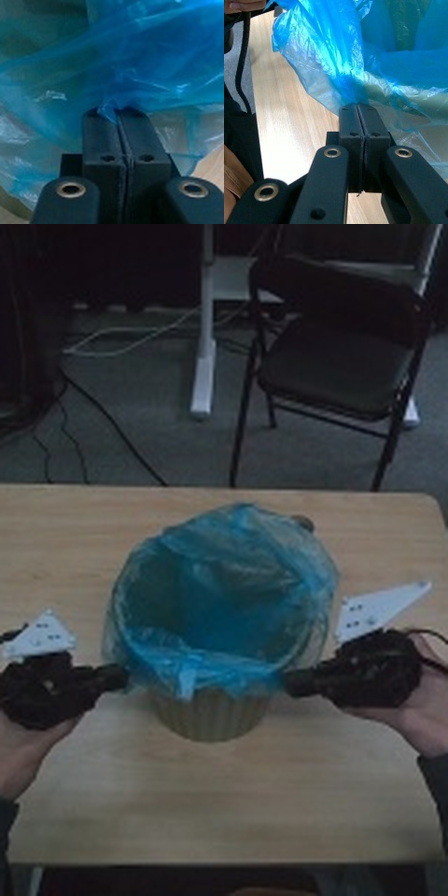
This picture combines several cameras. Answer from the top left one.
[INFO] measured depth of point 126,72: 9.9 cm
[INFO] the blue bag seen at 186,21 distance from viewpoint: 8.9 cm
[INFO] point 202,143 depth (from camera): 14.0 cm
[INFO] measured depth of point 59,70: 10.2 cm
[INFO] camera depth of point 94,53: 9.6 cm
[INFO] point 88,54 distance from lens: 9.6 cm
